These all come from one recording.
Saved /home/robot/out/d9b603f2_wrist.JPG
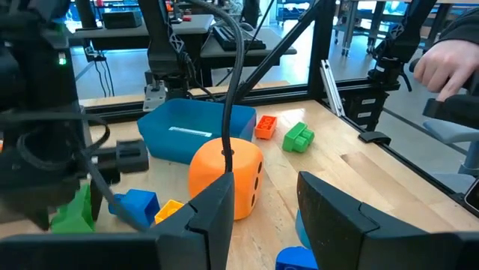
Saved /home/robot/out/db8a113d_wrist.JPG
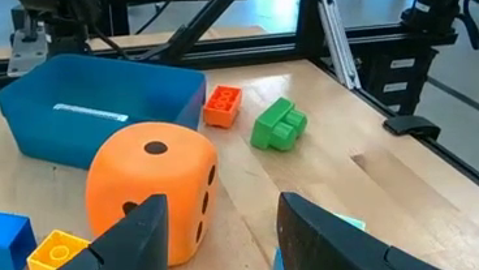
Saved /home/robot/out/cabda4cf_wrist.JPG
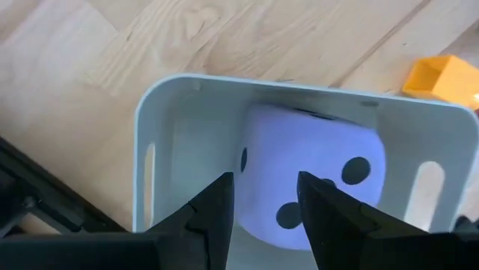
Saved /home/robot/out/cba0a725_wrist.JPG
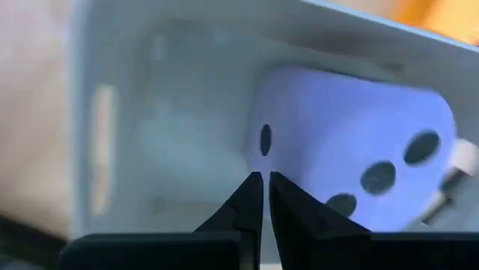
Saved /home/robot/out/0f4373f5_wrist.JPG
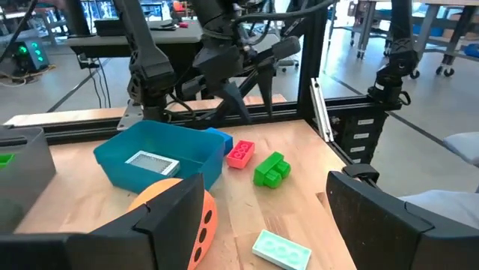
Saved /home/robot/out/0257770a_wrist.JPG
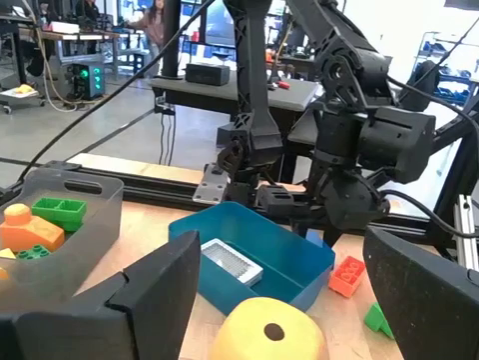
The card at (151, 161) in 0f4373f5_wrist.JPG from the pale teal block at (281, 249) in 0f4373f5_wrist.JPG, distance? ~9.9 inches.
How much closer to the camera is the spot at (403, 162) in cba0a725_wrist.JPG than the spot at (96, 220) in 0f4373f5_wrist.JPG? 9.2 inches.
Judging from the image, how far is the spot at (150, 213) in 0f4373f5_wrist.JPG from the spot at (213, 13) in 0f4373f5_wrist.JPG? ~11.9 inches.
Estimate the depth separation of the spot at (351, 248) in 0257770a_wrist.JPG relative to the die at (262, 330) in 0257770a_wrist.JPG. ~10.9 inches.
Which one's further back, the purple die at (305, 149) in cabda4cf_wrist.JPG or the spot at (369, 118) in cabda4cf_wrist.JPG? The spot at (369, 118) in cabda4cf_wrist.JPG.
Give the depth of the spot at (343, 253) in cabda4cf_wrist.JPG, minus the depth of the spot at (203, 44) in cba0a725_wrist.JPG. -3.5 inches.
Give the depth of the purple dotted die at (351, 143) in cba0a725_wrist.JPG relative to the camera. ~4.0 inches.
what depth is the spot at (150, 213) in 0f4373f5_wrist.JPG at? ~2.7 inches.
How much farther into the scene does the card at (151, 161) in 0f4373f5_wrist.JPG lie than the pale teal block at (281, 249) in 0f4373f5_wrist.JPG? ~4.8 inches.
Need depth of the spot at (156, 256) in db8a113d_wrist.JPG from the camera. ~3.3 inches.
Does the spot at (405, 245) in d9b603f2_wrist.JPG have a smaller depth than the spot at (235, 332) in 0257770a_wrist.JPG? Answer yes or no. Yes.
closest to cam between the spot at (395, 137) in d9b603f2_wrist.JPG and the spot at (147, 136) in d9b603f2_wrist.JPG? The spot at (147, 136) in d9b603f2_wrist.JPG.
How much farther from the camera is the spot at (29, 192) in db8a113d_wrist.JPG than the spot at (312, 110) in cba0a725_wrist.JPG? 10.2 inches.
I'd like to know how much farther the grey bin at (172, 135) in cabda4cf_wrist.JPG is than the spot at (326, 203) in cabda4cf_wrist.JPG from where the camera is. ~4.8 inches.
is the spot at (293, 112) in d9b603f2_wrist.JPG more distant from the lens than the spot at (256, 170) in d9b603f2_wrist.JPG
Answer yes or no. Yes.
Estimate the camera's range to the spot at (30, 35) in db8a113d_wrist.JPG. ~23.9 inches.
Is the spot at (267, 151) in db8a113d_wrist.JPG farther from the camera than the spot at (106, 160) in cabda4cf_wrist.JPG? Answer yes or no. Yes.
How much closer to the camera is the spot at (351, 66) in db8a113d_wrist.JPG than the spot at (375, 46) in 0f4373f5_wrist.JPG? 162.9 inches.
